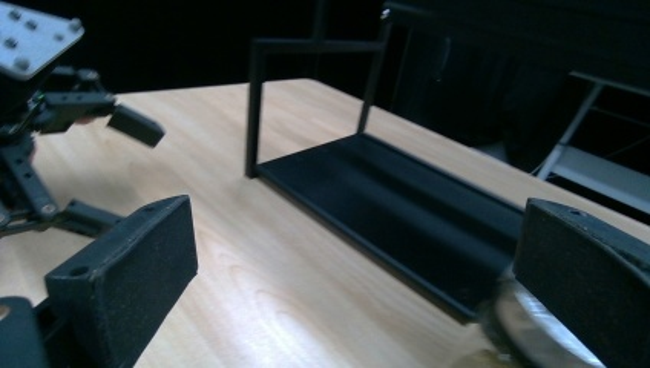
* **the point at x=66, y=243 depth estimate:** 10.1 in.
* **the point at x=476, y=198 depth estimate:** 16.0 in.
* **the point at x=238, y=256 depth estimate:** 10.9 in.
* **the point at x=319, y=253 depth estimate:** 11.6 in.
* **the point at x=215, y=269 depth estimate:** 10.3 in.
